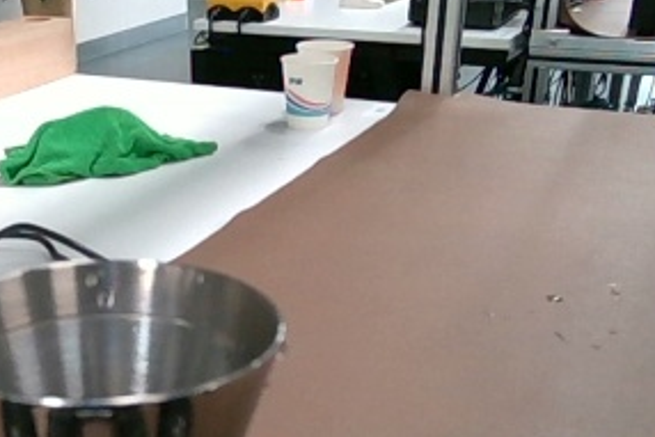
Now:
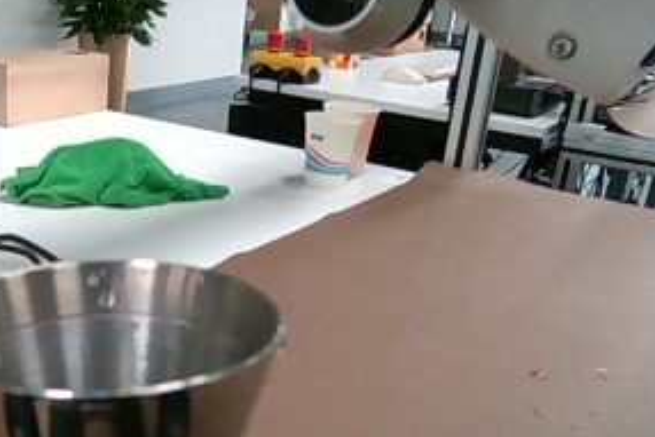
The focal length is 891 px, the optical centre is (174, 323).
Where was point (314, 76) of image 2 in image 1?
[274, 12]
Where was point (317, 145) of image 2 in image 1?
[296, 88]
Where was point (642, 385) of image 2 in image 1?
[653, 296]
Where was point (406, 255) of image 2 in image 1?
[404, 191]
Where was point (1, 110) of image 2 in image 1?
out of view
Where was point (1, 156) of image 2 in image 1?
out of view
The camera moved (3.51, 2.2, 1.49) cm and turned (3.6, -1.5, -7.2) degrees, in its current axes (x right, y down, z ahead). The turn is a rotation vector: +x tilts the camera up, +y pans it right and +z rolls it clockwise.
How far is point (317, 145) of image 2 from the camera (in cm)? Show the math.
In image 1: (296, 88)
Lens distortion: small
Without the rotation = (296, 88) rotated by (-3.6, 1.5, 7.2) degrees = (343, 164)
Disparity in x = 343 - 317 = 26 px
Pixels from centre = 343 - 174 = 169 px
Depth = (focal length * move right - pixels from centre * move ahead) / disparity = (891 * 3.51 - 169 * 1.49) / 26 = (3127.41 - 251.81) / 26 = 2875.6 / 26 = 110.6 cm
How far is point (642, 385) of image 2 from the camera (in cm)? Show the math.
In image 1: (653, 296)
Lens distortion: small
Without the rotation = (653, 296) rotated by (-3.6, 1.5, 7.2) degrees = (681, 415)
Disparity in x = 681 - 642 = 39 px
Pixels from centre = 681 - 174 = 507 px
Depth = (focal length * move right - pixels from centre * move ahead) / disparity = (891 * 3.51 - 507 * 1.49) / 39 = (3127.41 - 755.43) / 39 = 2371.98 / 39 = 60.8 cm
